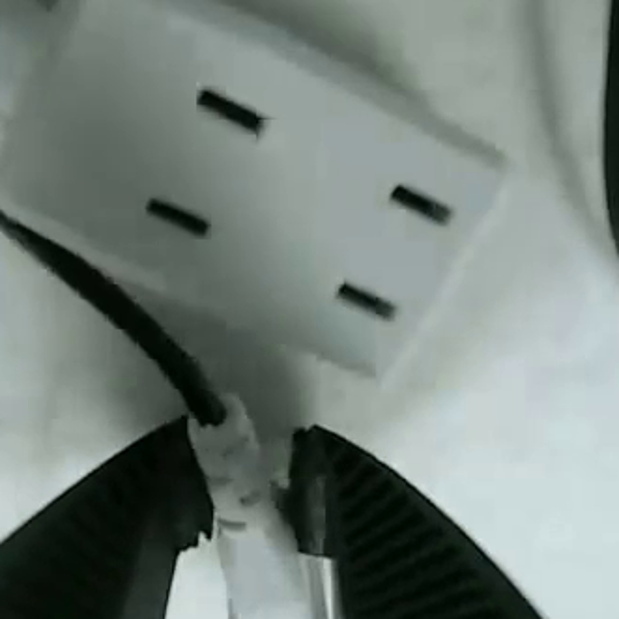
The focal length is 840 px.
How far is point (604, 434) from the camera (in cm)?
14.9
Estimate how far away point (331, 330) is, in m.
0.107
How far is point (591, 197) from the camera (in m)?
0.126
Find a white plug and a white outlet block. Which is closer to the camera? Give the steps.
White plug: at (266, 582), depth ≈ 12.5 cm
White outlet block: at (247, 199), depth ≈ 9.7 cm
Compare the depths: 9.7 < 12.5
Answer: white outlet block
